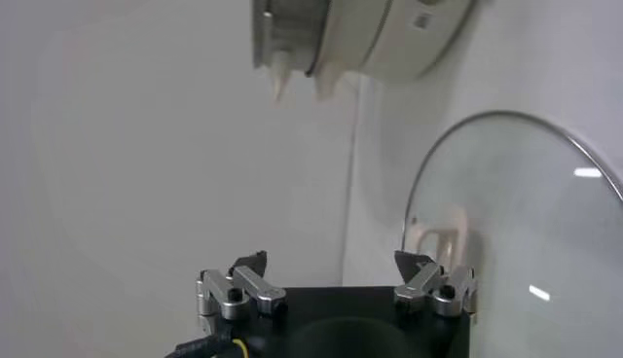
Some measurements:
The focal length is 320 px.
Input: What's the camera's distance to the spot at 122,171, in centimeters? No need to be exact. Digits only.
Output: 64
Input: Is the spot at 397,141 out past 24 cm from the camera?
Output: Yes
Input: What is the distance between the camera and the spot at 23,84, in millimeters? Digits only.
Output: 598
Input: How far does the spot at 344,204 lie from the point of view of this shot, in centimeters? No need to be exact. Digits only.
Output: 74
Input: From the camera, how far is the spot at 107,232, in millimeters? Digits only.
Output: 651
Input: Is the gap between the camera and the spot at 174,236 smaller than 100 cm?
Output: Yes
